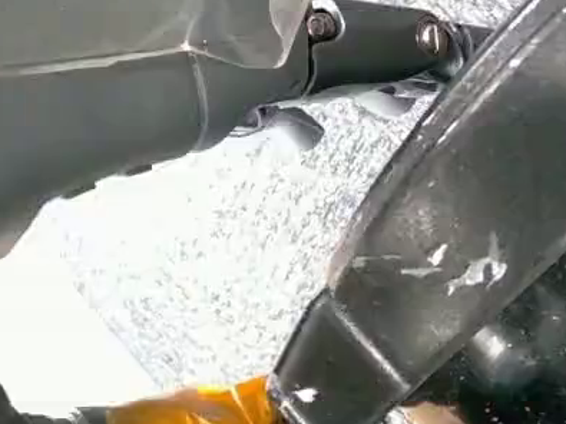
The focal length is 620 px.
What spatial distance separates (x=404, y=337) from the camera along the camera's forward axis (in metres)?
0.07

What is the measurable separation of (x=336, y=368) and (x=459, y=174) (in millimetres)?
30

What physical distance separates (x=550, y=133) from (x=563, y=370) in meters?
0.03

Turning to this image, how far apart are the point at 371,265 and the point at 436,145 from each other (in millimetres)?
17

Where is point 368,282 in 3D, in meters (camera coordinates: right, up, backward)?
(0.010, -0.009, -0.074)

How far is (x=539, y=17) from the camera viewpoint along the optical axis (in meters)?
0.06

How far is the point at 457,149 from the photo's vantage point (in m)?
0.06

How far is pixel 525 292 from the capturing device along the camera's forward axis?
0.206 feet

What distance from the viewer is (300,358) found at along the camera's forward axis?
0.08 metres

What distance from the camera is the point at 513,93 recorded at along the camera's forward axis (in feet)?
0.19

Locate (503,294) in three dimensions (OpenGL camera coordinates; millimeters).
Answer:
(23, -9, -61)

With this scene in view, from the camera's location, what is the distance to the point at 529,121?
0.06m

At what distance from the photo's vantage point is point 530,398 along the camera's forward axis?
66 millimetres

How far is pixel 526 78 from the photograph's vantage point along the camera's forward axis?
0.190 ft

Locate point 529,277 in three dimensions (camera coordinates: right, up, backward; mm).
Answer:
(25, -7, -60)

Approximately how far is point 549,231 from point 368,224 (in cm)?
2.3

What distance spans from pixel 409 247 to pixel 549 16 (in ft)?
0.09
